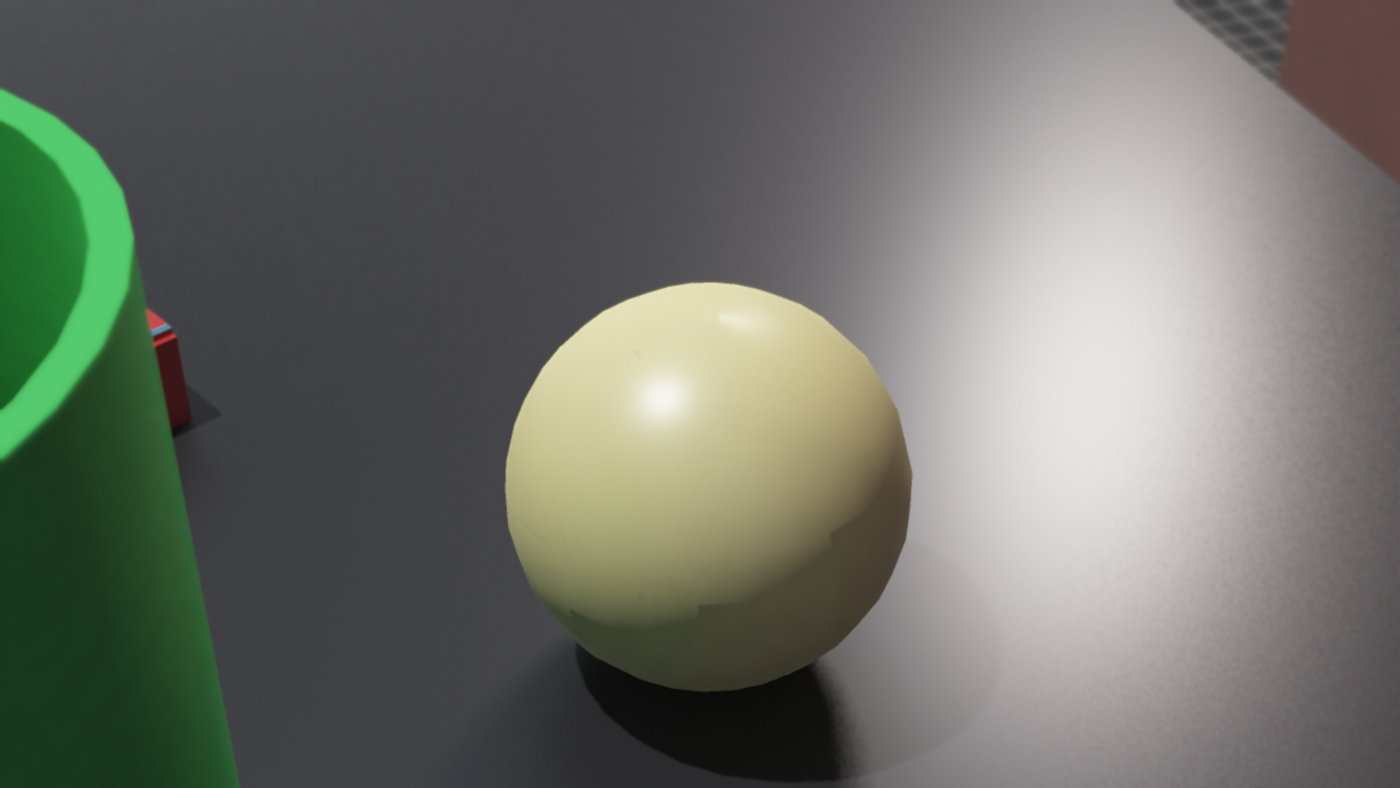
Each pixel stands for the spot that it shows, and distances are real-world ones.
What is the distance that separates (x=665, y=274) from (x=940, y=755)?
0.11 metres

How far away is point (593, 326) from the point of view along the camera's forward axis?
0.23 metres

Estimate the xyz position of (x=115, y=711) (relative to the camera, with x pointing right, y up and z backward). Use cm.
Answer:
(-4.1, -2.2, -14.4)

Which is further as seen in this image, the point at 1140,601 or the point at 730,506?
the point at 1140,601

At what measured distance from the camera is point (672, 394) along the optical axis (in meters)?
0.22

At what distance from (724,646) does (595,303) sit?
0.330ft

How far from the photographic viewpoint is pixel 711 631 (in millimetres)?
219

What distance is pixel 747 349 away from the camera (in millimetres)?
220

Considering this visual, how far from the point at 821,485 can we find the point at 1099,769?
0.05 m

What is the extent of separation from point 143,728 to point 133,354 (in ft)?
0.09

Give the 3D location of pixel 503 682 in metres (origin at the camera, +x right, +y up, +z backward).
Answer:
(-0.023, -0.034, -0.245)

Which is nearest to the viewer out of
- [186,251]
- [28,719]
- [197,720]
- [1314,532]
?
[28,719]

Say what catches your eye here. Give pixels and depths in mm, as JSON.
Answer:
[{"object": "ball", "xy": [708, 487], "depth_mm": 214}]

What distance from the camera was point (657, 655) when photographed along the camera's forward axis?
223mm

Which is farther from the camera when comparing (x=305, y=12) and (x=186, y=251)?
(x=305, y=12)

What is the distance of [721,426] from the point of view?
0.21m

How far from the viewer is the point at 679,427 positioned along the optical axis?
0.21 metres

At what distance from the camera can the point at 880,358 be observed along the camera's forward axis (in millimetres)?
299
